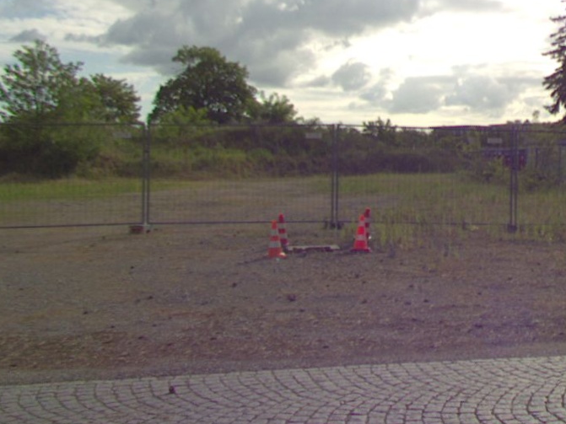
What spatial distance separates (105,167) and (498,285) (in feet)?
157

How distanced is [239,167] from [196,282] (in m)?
52.6

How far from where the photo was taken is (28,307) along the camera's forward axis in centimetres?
927

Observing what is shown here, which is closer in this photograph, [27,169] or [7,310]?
[7,310]

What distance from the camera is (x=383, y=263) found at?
1154 centimetres

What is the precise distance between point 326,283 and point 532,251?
431 cm

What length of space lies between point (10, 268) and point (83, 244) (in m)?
2.71

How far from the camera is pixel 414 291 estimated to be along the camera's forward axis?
9.43m

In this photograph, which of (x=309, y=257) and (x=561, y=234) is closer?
(x=309, y=257)

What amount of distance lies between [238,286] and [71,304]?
1.88 metres

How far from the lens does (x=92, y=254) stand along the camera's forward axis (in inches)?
545

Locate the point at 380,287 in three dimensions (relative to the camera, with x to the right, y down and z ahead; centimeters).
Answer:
(116, 86, 993)

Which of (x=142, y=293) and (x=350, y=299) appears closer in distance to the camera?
(x=350, y=299)

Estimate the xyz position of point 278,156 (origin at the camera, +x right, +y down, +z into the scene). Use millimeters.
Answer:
(-79, -4281, 68483)

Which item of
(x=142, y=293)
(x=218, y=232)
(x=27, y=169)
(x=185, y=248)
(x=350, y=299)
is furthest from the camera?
(x=27, y=169)

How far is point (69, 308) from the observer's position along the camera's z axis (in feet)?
30.0

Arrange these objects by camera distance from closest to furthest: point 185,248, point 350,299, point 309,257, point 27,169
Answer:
point 350,299, point 309,257, point 185,248, point 27,169

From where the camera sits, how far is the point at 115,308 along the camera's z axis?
8.99 metres

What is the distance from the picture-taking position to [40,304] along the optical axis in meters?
9.46

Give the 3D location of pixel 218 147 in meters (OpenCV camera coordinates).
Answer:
(-4.16, -4.29, 60.08)

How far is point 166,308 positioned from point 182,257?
4.10 m

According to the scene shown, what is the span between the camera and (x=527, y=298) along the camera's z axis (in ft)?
29.2

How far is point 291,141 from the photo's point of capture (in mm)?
71944
